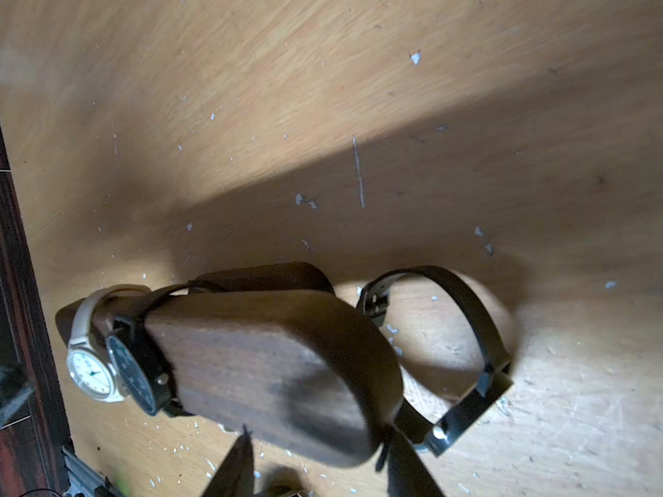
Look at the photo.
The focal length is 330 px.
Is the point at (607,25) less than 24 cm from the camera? Yes.
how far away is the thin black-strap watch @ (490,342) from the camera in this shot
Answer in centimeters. The depth is 12.0 cm.
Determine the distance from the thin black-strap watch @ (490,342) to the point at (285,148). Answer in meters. I get 0.136 m.
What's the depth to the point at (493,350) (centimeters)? Depth: 12.0 cm.
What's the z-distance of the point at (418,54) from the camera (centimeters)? 14.1 cm, roughly.
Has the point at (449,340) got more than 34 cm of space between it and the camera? No.
